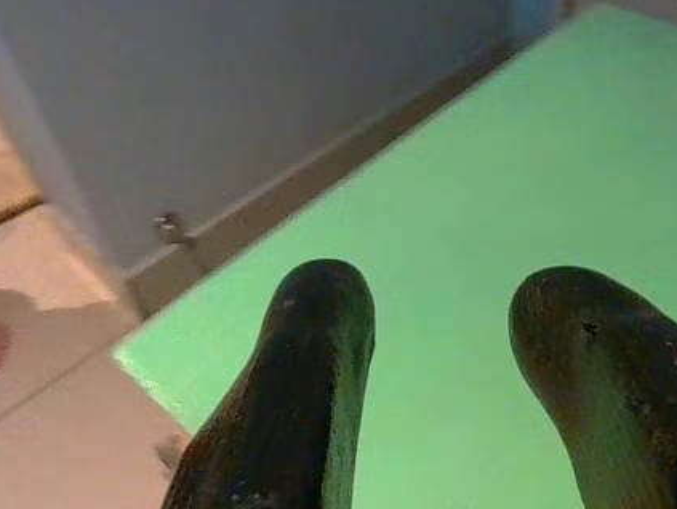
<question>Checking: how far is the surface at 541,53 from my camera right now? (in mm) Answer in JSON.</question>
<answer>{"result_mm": 405}</answer>
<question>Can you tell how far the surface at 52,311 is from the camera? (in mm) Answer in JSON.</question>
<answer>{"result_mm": 963}</answer>
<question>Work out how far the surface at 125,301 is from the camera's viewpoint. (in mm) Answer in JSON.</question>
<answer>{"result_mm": 920}</answer>
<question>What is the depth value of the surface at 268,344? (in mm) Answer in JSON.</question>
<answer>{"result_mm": 75}</answer>
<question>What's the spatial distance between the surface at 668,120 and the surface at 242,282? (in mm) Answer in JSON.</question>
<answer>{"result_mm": 245}</answer>
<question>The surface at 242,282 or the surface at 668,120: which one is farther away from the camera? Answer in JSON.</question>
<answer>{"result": "surface at 668,120"}</answer>
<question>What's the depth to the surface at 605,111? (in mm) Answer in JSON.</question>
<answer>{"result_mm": 350}</answer>
